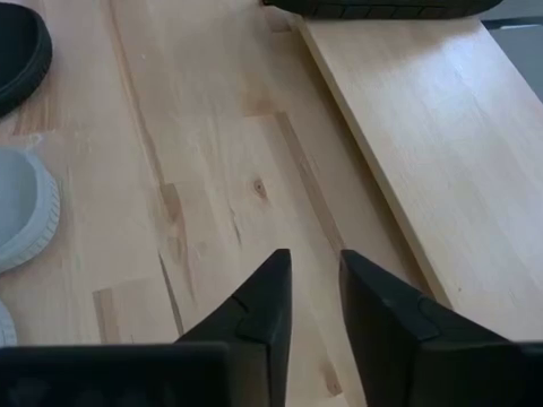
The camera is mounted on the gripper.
Q: Which is further off, the spot at pixel <102, 48> or the spot at pixel <381, 349>?
a) the spot at pixel <102, 48>
b) the spot at pixel <381, 349>
A: a)
Q: How far is the spot at pixel <231, 183> from me, looking through this camera?
a) 15 cm
b) 29 cm
A: b)
Q: What's the distance to the spot at pixel <235, 197> from the camera position?
a) 28 cm
b) 40 cm
c) 79 cm
d) 56 cm
A: a)
